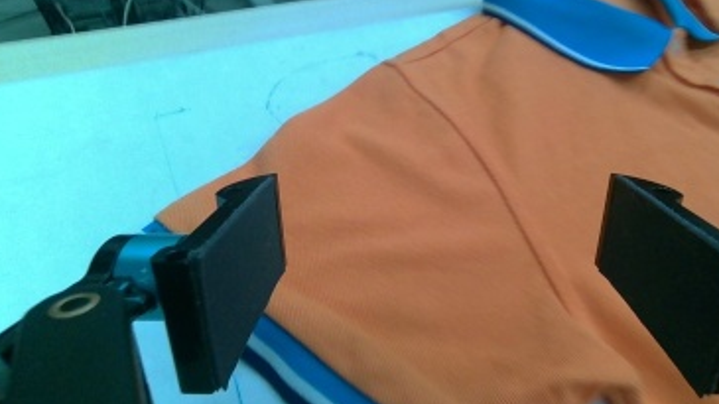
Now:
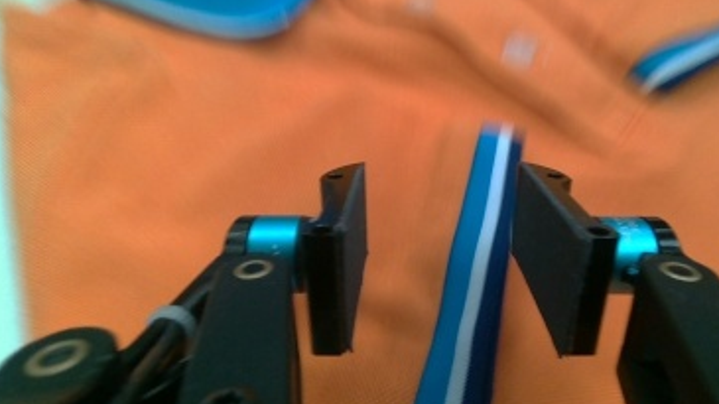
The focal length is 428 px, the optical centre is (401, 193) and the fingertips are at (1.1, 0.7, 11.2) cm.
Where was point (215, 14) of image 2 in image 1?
[586, 51]
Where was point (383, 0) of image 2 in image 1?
[698, 78]
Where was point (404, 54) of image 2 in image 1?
out of view
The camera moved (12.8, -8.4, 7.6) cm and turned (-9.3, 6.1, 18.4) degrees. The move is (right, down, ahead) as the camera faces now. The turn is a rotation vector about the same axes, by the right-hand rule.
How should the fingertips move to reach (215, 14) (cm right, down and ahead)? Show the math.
Same point in image 1: (586, 51)
Lens distortion: small
Corrected for the turn = (586, 51) rotated by (9.3, -6.1, -18.4) degrees = (480, -72)
Disparity in x = 480 - 215 = 265 px
Pixels from centre = 480 - 401 = 79 px
Depth = (focal length * move right - pixels from centre * move ahead) / disparity = (428 * 12.8 - 79 * 7.6) / 265 = (5478.4 - 600.4) / 265 = 4878 / 265 = 18.4 cm
Right of the camera = (x - centre x) * depth / focal length = (215 - 401) * 18.4 / 428 = -8.0 cm
Down from the camera = (y - centre y) * depth / focal length = (14 - 193) * 18.4 / 428 = -7.7 cm
From the fingertips = (right, down, depth) - fingertips = (-8.0, -7.7, 18.4) - (1.1, 0.7, 11.2) = (-9.1, -8.4, 7.2) cm
Between the fingers? no
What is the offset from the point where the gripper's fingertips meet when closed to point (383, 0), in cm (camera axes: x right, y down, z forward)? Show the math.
Same point in image 1: (698, 78)
Lens distortion: small
Corrected for the turn = (698, 78) rotated by (9.3, -6.1, -18.4) degrees = (593, -74)
Disparity in x = 593 - 383 = 210 px
Pixels from centre = 593 - 401 = 192 px
Depth = (focal length * move right - pixels from centre * move ahead) / disparity = (428 * 12.8 - 192 * 7.6) / 210 = (5478.4 - 1459.2) / 210 = 4019.2 / 210 = 19.1 cm
Right of the camera = (x - centre x) * depth / focal length = (383 - 401) * 19.1 / 428 = -0.8 cm
Down from the camera = (y - centre y) * depth / focal length = (0 - 193) * 19.1 / 428 = -8.6 cm
From the fingertips = (right, down, depth) - fingertips = (-0.8, -8.6, 19.1) - (1.1, 0.7, 11.2) = (-1.9, -9.3, 7.9) cm
Between the fingers? no
